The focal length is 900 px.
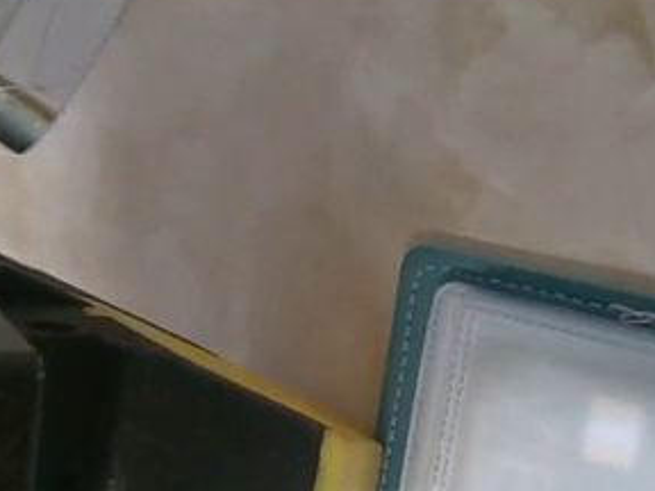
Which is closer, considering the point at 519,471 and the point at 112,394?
the point at 112,394

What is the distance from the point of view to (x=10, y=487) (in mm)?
88

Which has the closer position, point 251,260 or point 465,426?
point 465,426

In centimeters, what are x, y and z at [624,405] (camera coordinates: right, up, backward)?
(4.6, -2.5, -13.4)

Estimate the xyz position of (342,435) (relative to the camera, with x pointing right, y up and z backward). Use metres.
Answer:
(0.002, -0.030, -0.138)

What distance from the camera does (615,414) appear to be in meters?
0.135

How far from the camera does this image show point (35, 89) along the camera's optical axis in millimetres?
106

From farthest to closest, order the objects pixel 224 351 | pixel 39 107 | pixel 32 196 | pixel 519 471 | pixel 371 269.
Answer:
1. pixel 32 196
2. pixel 224 351
3. pixel 371 269
4. pixel 519 471
5. pixel 39 107

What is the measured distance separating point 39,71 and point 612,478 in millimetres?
100

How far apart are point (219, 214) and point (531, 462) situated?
85 millimetres

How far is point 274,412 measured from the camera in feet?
0.407

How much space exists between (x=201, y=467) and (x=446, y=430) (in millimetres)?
52

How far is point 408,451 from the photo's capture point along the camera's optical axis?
6.29 inches

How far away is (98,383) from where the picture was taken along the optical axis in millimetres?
115

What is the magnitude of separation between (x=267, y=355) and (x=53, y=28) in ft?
0.312

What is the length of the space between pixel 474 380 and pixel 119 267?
3.76 inches

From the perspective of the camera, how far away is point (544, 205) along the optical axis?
0.151 m

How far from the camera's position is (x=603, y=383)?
136 mm

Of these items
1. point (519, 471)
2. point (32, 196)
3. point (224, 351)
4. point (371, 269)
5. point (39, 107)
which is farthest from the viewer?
point (32, 196)

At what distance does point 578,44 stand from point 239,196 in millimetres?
74

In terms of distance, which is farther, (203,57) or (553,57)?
(203,57)

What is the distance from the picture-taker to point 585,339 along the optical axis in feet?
0.452

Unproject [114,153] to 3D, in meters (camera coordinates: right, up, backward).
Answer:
(-0.048, 0.020, -0.207)
